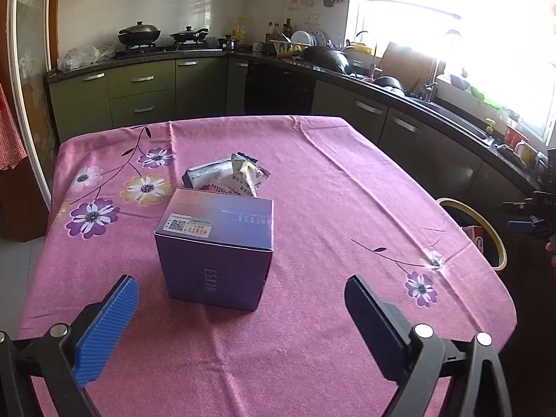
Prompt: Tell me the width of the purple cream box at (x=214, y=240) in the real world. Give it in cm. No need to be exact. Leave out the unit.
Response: 7

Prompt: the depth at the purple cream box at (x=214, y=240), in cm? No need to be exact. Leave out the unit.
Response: 15

